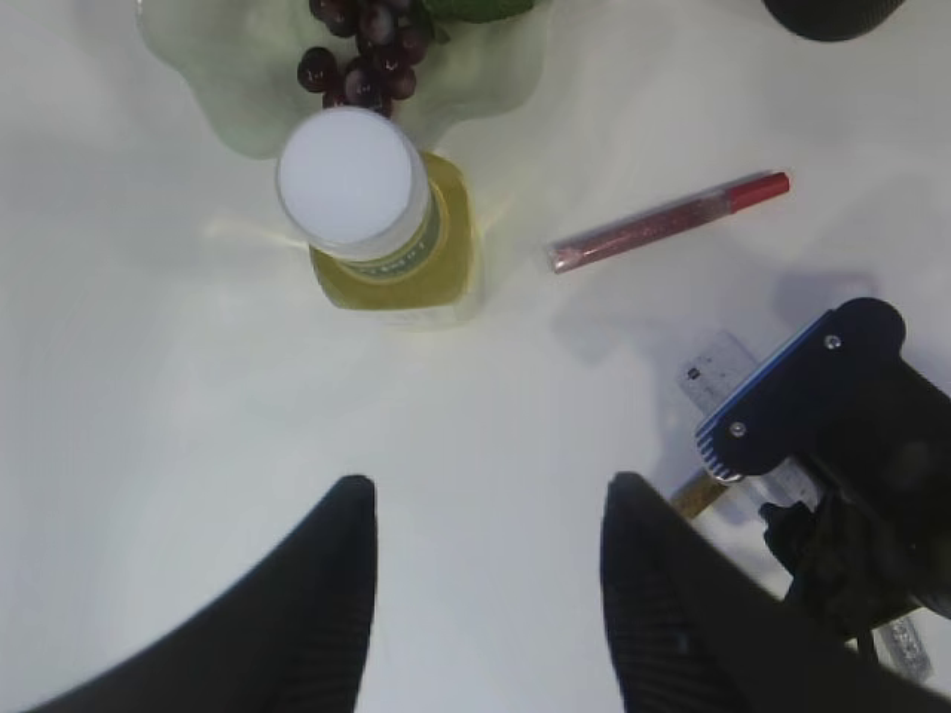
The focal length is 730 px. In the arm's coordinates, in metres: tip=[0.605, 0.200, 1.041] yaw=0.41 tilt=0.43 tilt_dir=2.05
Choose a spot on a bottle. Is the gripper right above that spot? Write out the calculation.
Bottle: pixel (373, 223)
Spot straight below the gripper: (499, 422)
Error right in the picture ≈ -0.034 m
Error up in the picture ≈ 0.066 m
Picture right, in the arm's axes = (cos(yaw), sin(yaw)) = (cos(0.41), sin(0.41)) = (0.917, 0.399)
Picture up, in the arm's axes = (-sin(yaw), cos(yaw)) = (-0.399, 0.917)
Move = error right × picture right + error up × picture up = -0.034 × (0.917, 0.399) + 0.066 × (-0.399, 0.917) = (-0.058, 0.047) m
New position = tip + move = (0.605, 0.200) + (-0.058, 0.047) = (0.547, 0.247) m
Distance to move = √((-0.058)² + 0.047²) = 0.075 m
Lined up (within 0.02 m)? 0.075 ≥ 0.02, so no
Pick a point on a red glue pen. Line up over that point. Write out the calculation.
Red glue pen: pixel (669, 223)
Spot straight below the gripper: (499, 422)
Error right in the picture ≈ 0.089 m
Error up in the picture ≈ 0.107 m
Picture right, in the arm's axes = (cos(yaw), sin(yaw)) = (cos(0.41), sin(0.41)) = (0.917, 0.399)
Picture up, in the arm's axes = (-sin(yaw), cos(yaw)) = (-0.399, 0.917)
Move = error right × picture right + error up × picture up = 0.089 × (0.917, 0.399) + 0.107 × (-0.399, 0.917) = (0.039, 0.134) m
New position = tip + move = (0.605, 0.200) + (0.039, 0.134) = (0.644, 0.334) m
Distance to move = √(0.039² + 0.134²) = 0.140 m
Lined up to begin with (within 0.02 m)? 0.140 ≥ 0.02, so no
